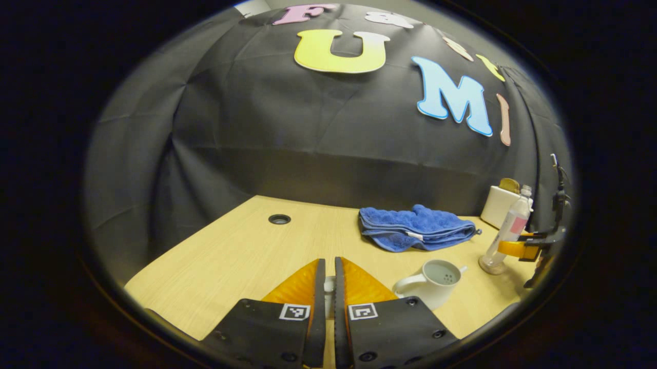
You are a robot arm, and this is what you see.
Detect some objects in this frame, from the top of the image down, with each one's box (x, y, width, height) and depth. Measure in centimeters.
1. blue towel: [360, 204, 120, 48], 34.8 cm
2. white mug: [392, 260, 75, 50], 13.2 cm

